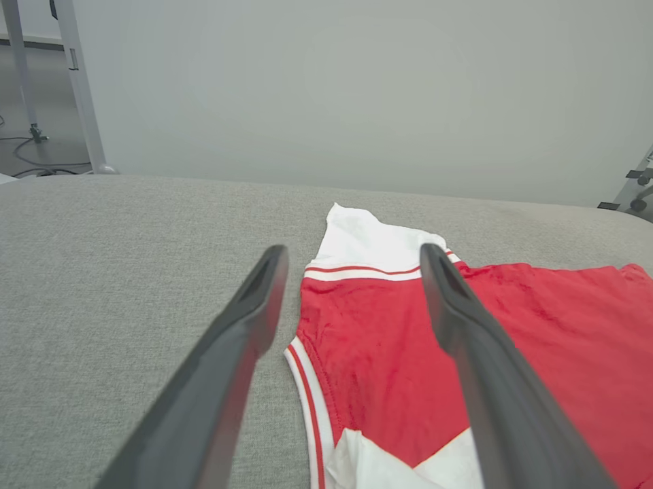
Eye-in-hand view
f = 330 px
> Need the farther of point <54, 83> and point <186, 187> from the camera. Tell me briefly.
Point <54, 83>, by depth.
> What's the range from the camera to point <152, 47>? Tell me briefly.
Somewhere near 0.505 m.
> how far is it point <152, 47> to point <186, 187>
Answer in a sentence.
My estimate is 0.287 m.
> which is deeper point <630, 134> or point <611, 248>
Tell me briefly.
Point <630, 134>.
